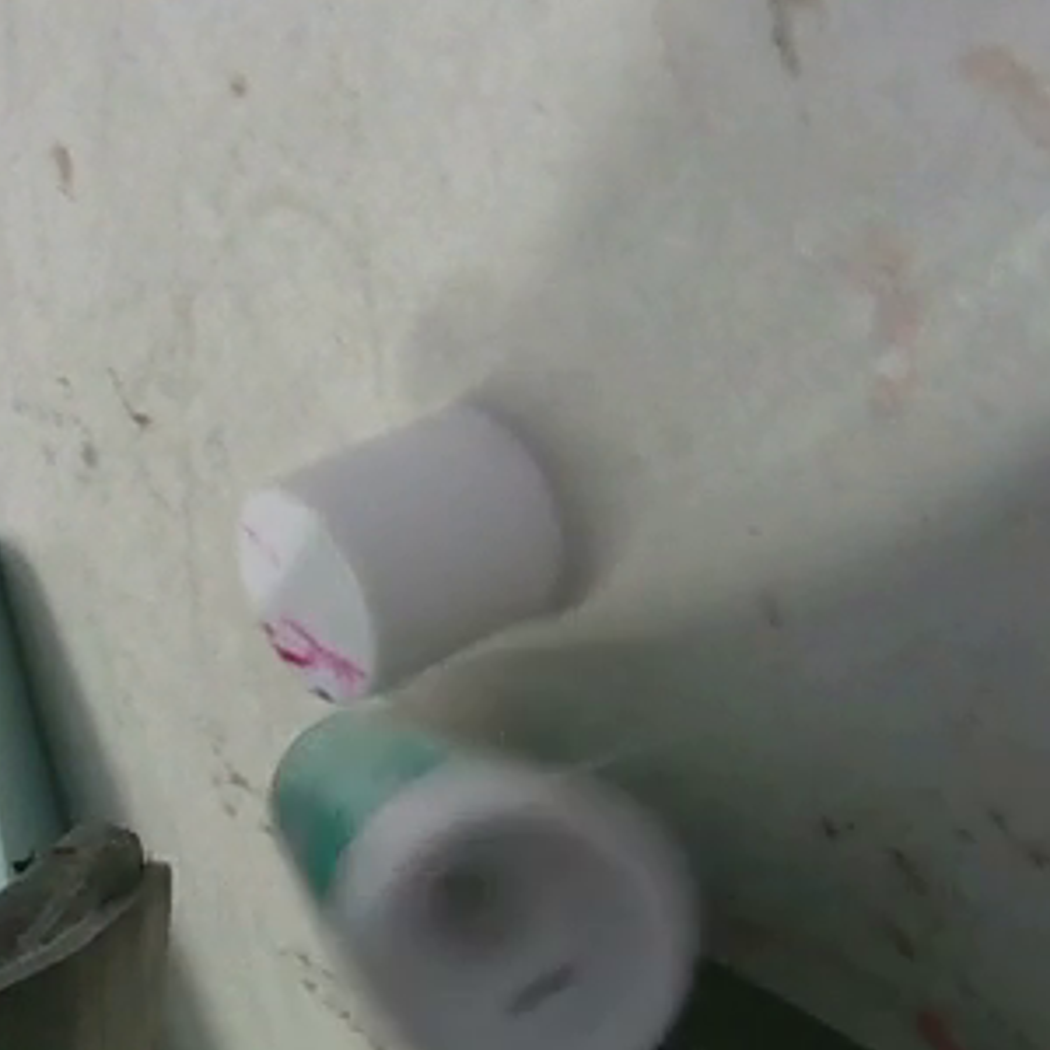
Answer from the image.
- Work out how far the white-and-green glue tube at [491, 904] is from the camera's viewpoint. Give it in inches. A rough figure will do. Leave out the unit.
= 4
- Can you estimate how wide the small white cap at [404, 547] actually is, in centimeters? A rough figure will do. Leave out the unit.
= 2
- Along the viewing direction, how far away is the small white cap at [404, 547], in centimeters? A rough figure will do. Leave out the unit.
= 12
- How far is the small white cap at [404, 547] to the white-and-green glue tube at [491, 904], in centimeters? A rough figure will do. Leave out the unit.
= 3
